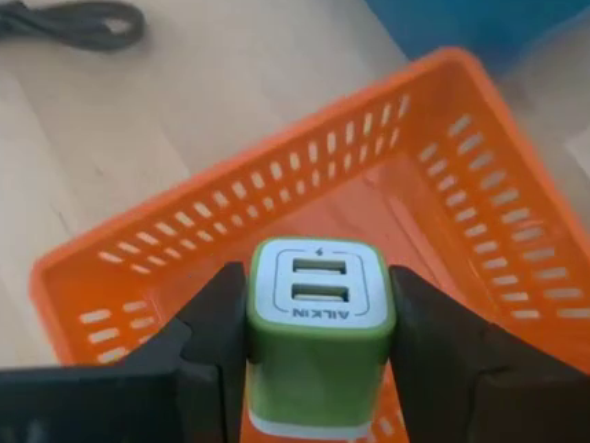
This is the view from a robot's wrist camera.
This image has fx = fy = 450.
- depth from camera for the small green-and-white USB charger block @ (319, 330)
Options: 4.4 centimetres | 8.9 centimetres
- 8.9 centimetres
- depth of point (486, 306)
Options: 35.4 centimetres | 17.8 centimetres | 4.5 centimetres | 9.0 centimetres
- 17.8 centimetres
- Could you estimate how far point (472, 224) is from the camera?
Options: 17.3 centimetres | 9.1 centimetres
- 17.3 centimetres
